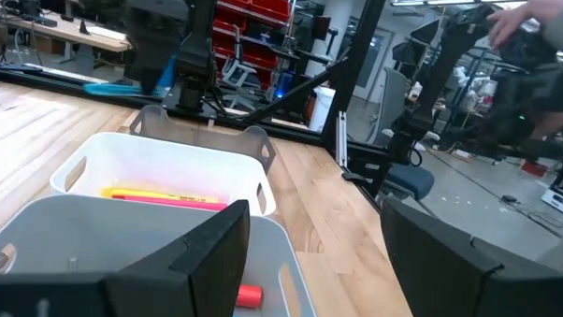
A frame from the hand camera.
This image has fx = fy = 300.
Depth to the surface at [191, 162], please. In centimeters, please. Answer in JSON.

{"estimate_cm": 39.0}

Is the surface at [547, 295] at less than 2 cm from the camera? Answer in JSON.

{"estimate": false}

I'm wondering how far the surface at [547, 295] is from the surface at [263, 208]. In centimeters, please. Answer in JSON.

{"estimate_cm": 30.3}

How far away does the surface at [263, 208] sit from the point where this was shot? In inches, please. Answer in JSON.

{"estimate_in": 13.3}

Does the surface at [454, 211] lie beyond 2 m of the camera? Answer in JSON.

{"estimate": true}

